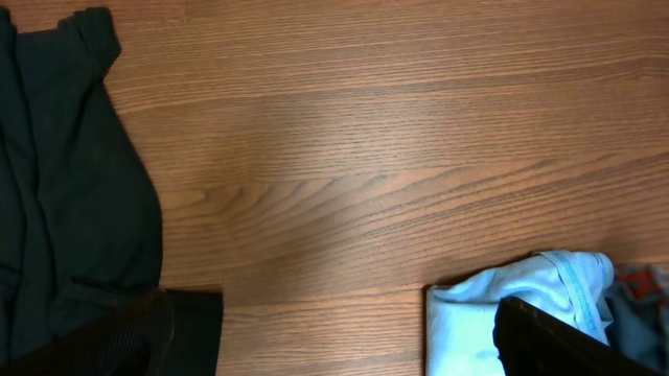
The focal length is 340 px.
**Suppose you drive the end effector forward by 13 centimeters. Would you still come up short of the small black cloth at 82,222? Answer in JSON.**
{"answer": true}

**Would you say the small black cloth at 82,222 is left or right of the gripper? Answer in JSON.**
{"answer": "left"}

